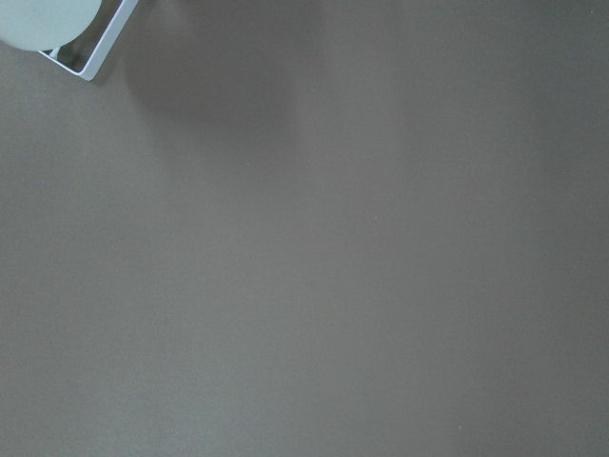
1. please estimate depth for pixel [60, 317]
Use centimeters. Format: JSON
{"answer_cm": 32.3}
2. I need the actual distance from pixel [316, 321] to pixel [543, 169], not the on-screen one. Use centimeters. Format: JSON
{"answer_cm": 19.0}
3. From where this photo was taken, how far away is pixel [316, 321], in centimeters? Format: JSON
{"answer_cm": 31.6}
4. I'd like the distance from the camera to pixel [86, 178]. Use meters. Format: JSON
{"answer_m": 0.316}
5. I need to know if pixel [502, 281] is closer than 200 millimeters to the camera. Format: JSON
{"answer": false}
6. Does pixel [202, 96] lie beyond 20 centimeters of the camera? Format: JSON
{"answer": true}
